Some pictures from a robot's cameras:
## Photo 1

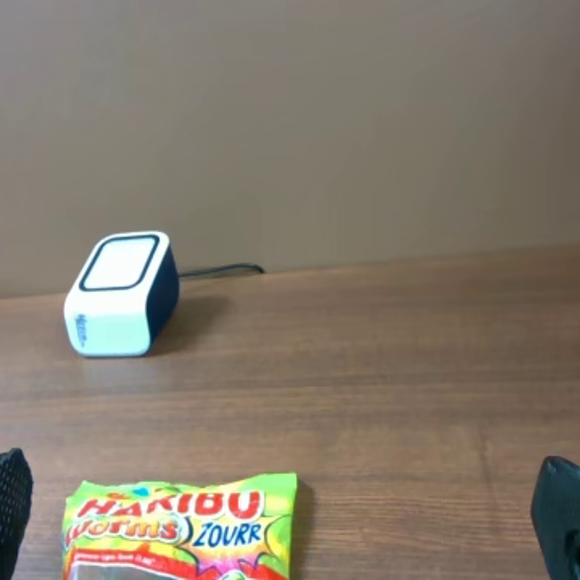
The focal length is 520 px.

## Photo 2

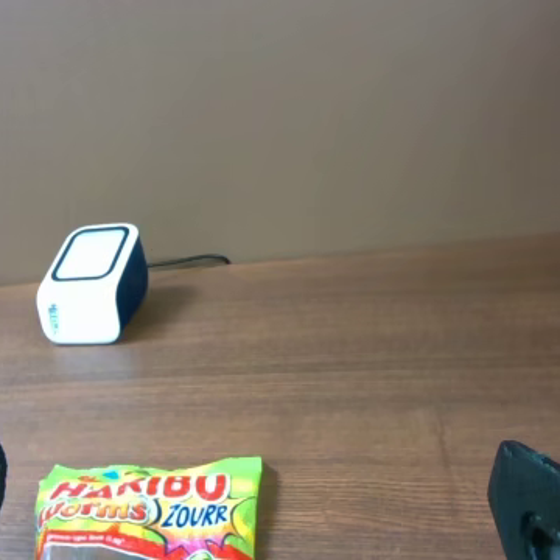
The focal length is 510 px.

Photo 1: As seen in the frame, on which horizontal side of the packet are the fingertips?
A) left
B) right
B) right
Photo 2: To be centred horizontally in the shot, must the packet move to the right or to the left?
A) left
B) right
B) right
